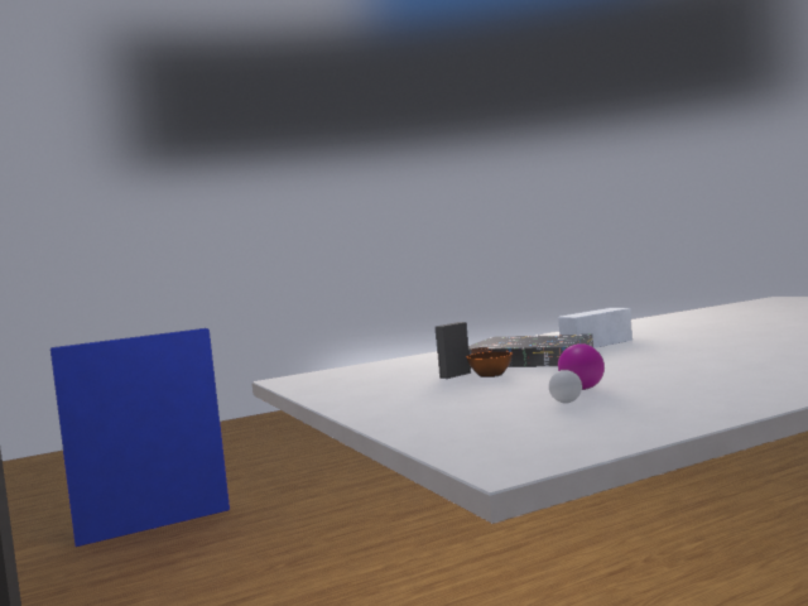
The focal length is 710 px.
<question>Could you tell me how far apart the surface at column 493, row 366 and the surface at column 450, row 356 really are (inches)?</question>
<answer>3.4 inches</answer>
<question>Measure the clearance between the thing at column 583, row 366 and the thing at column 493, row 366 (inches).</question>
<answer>6.0 inches</answer>
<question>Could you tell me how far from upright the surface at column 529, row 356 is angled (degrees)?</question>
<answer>0°</answer>
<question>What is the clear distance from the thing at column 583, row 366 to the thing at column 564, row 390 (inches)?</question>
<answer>1.3 inches</answer>
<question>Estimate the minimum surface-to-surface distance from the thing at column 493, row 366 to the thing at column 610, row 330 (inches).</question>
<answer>9.1 inches</answer>
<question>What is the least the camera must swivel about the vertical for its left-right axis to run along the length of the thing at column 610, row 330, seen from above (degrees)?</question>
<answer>31°</answer>
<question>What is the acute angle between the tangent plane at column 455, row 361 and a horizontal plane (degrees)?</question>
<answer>90°</answer>
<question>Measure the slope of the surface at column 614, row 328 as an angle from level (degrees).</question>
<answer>90°</answer>
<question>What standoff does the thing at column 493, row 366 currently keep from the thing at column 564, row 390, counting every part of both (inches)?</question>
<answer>8.7 inches</answer>
